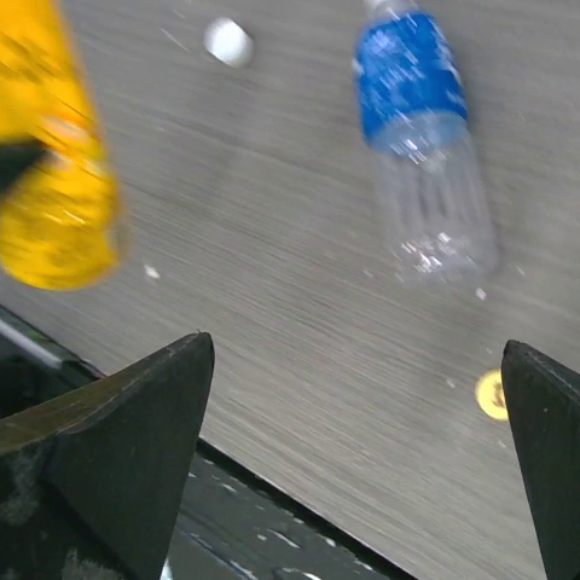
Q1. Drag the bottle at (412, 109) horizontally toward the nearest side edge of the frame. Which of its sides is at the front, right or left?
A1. Right

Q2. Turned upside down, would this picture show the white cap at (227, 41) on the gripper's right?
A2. Yes

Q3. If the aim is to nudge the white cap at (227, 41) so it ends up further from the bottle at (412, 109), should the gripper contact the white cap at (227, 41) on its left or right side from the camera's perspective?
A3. Right

